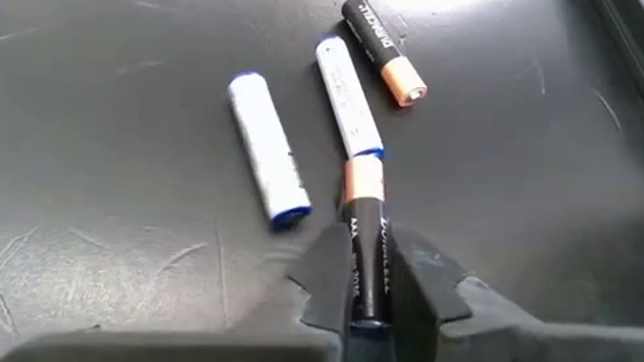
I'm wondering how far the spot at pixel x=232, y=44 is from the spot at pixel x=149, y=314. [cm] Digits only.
6.8

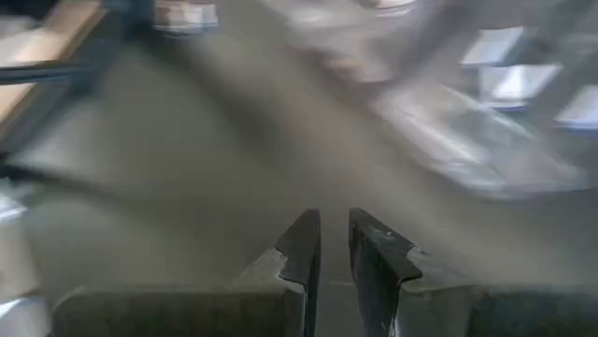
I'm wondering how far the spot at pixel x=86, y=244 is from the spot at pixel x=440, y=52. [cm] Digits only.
50.1

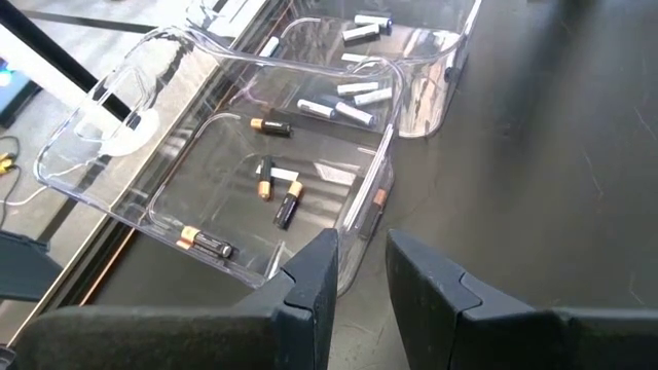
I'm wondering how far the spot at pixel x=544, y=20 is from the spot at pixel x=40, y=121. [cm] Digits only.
244.5

